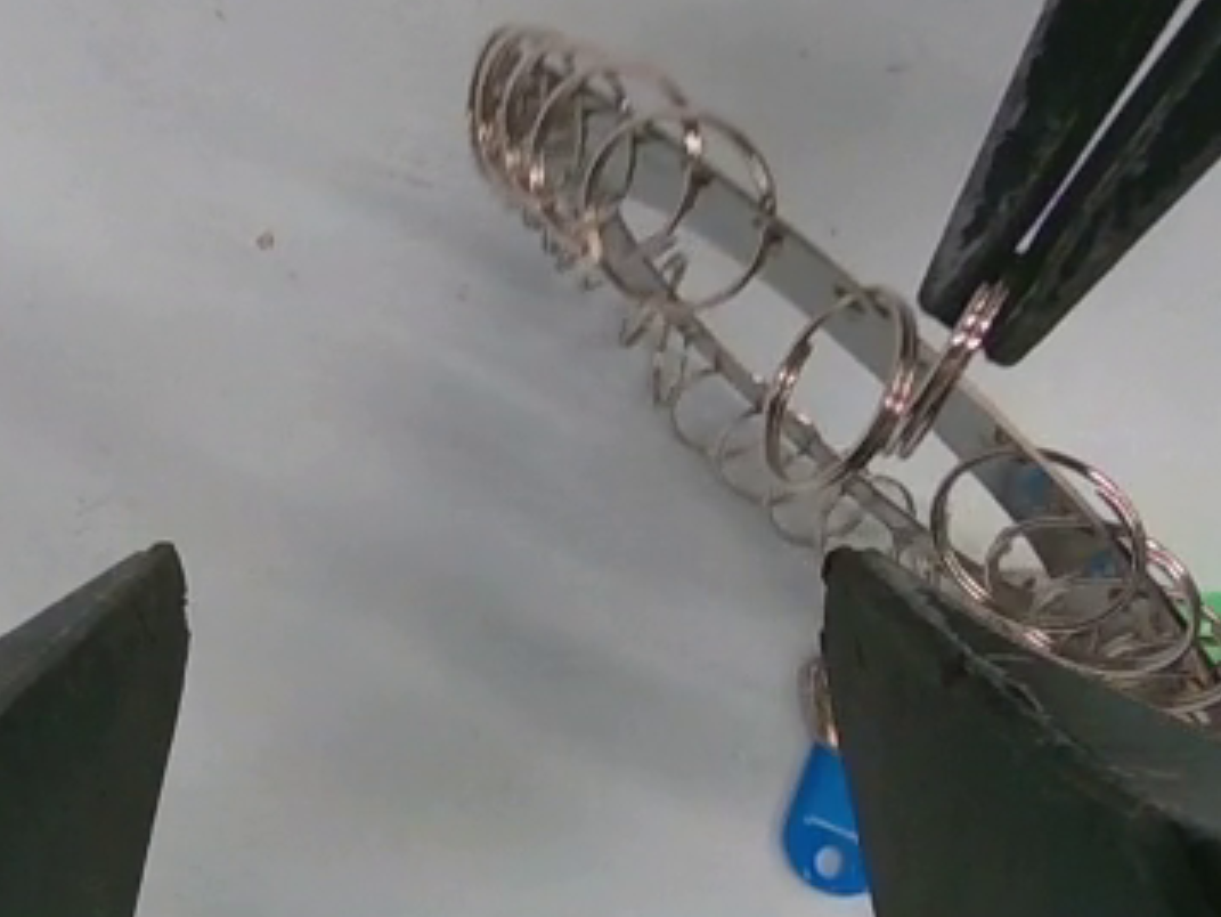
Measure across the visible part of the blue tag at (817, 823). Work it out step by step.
True span: about 2.5 cm
Edges: (804, 763), (832, 893)
Apparent span = sqrt((832 - 804)^2 + (893 - 763)^2) = 133 px
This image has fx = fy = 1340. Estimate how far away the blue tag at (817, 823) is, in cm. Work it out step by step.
Depth = focal length * true span / apparent span = 1340 * 2.5 / 133 = 25.2 cm
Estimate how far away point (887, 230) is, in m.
0.288
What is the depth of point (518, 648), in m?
0.278
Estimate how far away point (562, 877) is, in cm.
26.9
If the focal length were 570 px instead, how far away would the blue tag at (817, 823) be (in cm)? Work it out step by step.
Depth = focal length * true span / apparent span = 570 * 2.5 / 133 = 10.7 cm
